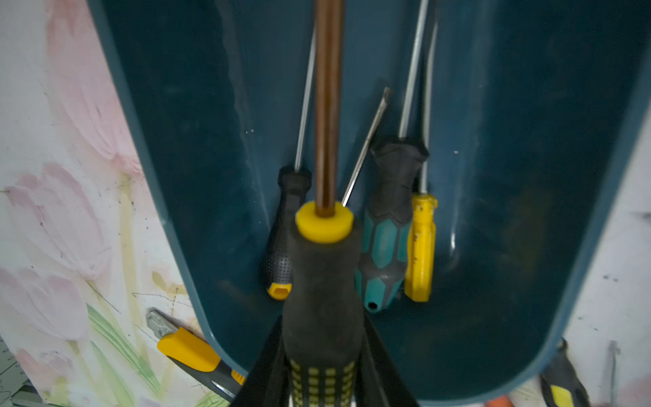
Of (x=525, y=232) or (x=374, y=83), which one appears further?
(x=374, y=83)

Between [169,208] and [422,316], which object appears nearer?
[169,208]

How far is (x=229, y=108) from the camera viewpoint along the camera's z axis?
0.427 feet

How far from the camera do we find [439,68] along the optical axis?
11.8cm

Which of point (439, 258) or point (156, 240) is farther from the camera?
point (156, 240)

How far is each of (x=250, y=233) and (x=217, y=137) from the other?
61 mm

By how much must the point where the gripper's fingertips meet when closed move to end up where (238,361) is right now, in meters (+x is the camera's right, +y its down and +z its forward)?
(-0.046, 0.034, 0.031)

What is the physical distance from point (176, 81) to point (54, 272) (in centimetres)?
25.3

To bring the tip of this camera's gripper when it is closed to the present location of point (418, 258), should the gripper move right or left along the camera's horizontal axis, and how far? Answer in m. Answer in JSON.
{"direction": "right", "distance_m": 0.060}

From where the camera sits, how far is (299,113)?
13.6 centimetres

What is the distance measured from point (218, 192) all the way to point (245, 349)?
86 mm

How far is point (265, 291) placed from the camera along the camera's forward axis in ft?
0.53

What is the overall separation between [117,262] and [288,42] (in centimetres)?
22.4

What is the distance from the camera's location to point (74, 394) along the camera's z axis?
29.3cm

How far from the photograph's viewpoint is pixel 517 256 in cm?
10.7

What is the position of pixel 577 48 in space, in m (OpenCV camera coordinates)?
(0.085, -0.047, 0.076)

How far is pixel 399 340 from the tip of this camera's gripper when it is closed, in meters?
0.07

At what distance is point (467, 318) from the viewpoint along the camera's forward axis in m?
0.13

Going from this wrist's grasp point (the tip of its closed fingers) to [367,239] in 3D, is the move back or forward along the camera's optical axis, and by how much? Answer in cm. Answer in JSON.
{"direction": "forward", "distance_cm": 3.7}

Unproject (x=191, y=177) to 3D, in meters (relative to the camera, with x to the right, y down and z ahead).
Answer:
(-0.061, -0.009, 0.107)

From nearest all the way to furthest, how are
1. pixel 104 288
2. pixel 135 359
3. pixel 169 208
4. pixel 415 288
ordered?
pixel 169 208
pixel 415 288
pixel 104 288
pixel 135 359

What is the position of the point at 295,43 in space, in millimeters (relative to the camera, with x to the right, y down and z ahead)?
(-14, -79, 124)

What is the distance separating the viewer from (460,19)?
110 millimetres

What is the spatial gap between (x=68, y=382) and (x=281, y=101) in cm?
42.4

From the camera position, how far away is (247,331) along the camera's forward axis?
138mm

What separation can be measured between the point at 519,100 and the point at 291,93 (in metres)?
0.11

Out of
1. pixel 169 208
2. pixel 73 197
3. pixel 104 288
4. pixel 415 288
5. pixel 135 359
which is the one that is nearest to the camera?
pixel 169 208
